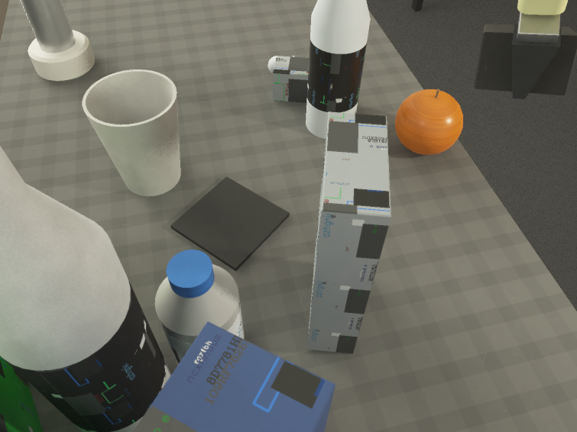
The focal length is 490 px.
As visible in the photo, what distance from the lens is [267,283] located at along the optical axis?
459 millimetres

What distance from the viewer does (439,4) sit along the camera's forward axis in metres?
2.311

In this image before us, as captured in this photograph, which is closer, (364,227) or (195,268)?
(364,227)

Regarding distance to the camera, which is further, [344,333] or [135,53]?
[135,53]

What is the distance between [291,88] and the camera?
61.6cm

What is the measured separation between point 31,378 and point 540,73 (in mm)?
337

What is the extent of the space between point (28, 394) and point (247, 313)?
184 millimetres

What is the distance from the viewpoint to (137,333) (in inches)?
11.46

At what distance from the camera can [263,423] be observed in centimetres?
18.9

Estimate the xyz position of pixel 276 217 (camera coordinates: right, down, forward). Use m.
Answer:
(-0.013, 0.002, 0.503)

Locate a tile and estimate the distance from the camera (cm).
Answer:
(230, 222), 49.9 cm

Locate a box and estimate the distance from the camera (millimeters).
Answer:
(348,228), 285 millimeters

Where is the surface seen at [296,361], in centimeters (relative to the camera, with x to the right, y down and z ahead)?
(0.6, 12.3, 41.1)

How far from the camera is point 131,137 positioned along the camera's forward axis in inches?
17.59

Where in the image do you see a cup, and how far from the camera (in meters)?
[143,141], 0.455 meters

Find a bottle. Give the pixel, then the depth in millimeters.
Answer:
(196, 300), 325 millimeters

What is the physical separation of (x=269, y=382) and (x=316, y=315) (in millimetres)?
173

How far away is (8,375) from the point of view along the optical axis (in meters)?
0.353

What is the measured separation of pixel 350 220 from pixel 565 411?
0.862 ft

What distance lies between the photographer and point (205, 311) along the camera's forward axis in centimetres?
32.9

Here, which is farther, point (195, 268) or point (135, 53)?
point (135, 53)
